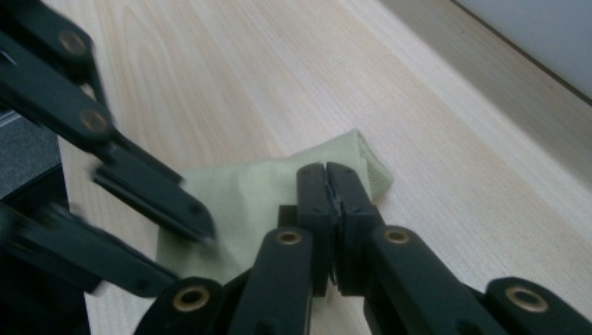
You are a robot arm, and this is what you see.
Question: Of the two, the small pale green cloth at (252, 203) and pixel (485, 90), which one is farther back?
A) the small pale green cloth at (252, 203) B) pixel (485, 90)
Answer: B)

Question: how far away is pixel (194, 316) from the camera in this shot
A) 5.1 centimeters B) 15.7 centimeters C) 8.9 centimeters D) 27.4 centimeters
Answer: A)

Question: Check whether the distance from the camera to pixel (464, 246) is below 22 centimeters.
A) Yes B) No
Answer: A)

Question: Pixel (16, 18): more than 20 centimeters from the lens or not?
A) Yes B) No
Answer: B)

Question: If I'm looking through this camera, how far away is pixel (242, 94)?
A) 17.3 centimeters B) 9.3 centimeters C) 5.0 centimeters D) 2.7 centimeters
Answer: A)

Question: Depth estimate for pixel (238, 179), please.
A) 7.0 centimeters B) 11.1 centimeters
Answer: B)

